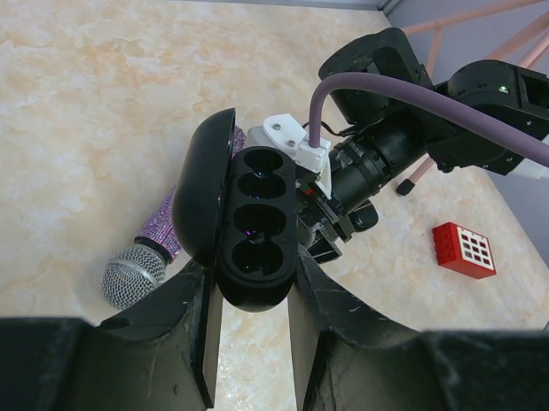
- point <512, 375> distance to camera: 3.3 cm
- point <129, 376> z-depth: 4.7 cm
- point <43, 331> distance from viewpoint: 3.3 cm
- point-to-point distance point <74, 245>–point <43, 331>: 33.8 cm
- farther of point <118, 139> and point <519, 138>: Point <118, 139>
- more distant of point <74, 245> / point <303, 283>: Point <74, 245>
